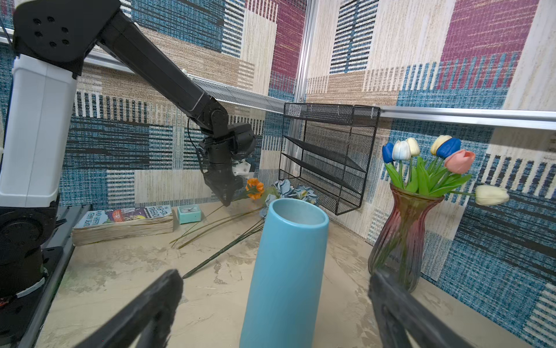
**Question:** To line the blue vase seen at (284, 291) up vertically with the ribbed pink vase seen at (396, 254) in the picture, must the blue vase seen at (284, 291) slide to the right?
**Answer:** yes

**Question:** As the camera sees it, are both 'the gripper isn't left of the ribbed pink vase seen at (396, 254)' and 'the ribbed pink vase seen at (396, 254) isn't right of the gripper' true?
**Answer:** no

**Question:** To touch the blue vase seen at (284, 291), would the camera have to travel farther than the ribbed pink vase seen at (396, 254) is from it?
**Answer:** no

